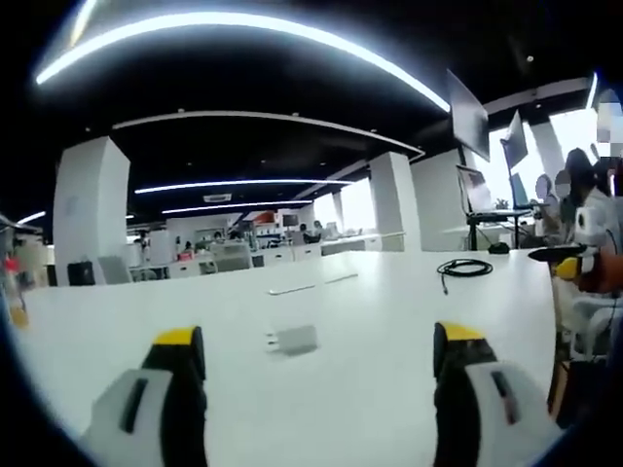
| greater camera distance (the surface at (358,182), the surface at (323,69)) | surface at (358,182) |
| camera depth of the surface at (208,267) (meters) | 2.16 |
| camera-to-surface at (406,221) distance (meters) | 4.27 |
